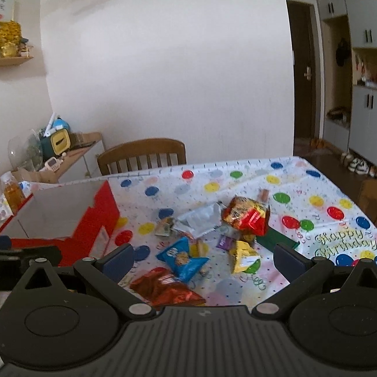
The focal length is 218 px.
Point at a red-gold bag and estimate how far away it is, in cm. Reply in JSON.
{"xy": [245, 215], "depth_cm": 39.9}
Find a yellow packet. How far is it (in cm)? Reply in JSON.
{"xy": [242, 257], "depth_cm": 34.1}
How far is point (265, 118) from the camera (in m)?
1.292
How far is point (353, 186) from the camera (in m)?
1.816
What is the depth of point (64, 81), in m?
1.060
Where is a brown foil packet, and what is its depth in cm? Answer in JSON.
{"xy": [163, 290], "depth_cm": 28.0}
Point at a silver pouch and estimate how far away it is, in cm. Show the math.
Pixel: (199, 219)
Edges: (177, 231), (221, 213)
Size in pixels = √((221 − 177)² + (231 − 213)²) = 48 px
True size ≈ 8.9 cm
Distance from the camera = focal length × true size / size in pixels = 218 × 8.9 / 48 = 40.4 cm
